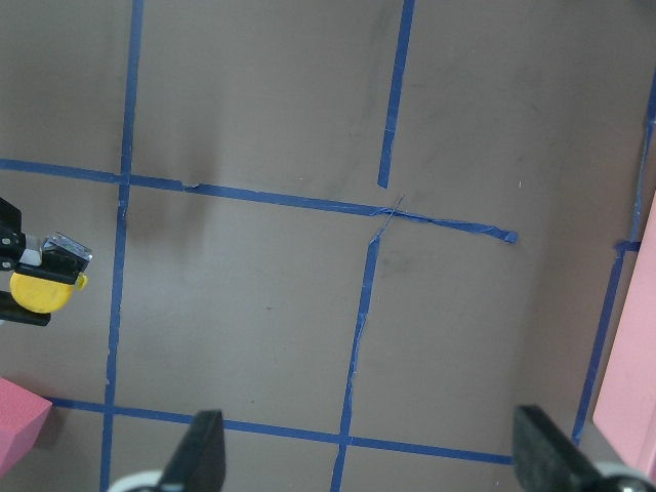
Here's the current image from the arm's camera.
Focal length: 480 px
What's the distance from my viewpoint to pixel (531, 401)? Around 48.1 cm
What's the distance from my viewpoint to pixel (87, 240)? Around 46.0 cm
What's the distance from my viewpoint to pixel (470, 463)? Around 49.2 cm
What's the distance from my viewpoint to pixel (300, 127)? Around 44.2 cm
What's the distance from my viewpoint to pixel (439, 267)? Around 46.1 cm
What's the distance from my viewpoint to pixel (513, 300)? Around 46.5 cm
